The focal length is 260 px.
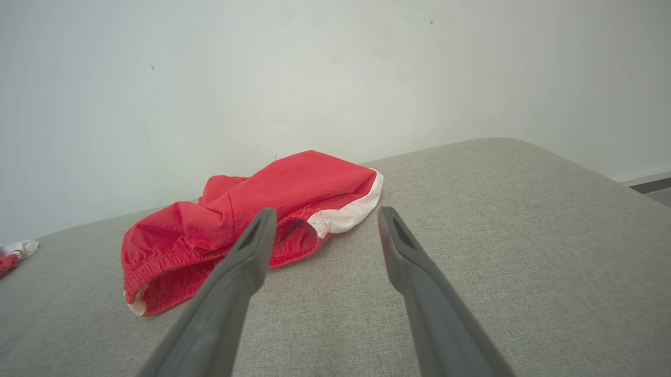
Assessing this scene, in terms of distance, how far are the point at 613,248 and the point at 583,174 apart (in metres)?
0.152

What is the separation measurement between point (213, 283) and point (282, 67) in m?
0.562

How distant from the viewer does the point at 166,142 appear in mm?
598

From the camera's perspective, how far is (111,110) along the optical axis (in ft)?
1.838

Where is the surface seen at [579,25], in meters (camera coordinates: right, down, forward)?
(0.491, -0.373, 0.491)

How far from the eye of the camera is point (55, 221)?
691 mm

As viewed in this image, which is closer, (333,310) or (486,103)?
(333,310)

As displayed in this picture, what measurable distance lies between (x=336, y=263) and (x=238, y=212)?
0.104 meters

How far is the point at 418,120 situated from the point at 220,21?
45.6cm

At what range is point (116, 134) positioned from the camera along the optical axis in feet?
1.921

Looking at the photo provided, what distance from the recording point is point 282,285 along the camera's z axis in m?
0.241

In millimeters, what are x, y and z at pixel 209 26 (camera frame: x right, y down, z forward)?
(-252, -359, 493)

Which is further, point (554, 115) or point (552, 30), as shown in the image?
point (554, 115)

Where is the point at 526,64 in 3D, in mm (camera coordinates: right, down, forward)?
(400, -307, 530)

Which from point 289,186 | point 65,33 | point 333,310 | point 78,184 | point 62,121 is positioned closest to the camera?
point 333,310

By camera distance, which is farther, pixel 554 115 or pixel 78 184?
pixel 78 184

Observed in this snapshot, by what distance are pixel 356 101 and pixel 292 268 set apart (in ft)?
1.435

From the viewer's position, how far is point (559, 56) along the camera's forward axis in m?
0.521

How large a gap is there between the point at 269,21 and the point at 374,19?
0.674 feet

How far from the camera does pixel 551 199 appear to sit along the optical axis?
0.893 ft

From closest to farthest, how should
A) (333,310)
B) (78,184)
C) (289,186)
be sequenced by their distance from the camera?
(333,310), (289,186), (78,184)

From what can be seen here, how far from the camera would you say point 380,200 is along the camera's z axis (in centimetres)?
32.8

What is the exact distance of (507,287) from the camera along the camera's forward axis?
0.646 feet
